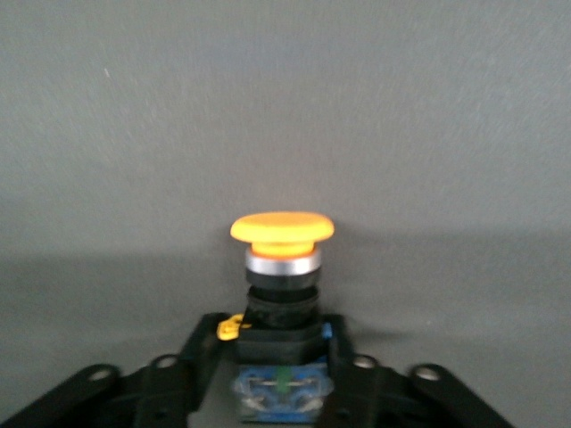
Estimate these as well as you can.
Query: Quick one: depth of the surface at (269, 144) (centimeters)? Digits only.
Result: 14.7
Query: Judge whether the surface at (260, 375) lies more than 7 cm away from the camera. Write 1 for yes and 0 for no.
Result: 1
Query: How far does the camera sit from the surface at (434, 284) (centimeters)? Digits only.
Result: 15.0
Query: I'd like the distance from the camera to the surface at (552, 190). Use centimeters. Digits only.
Result: 14.4
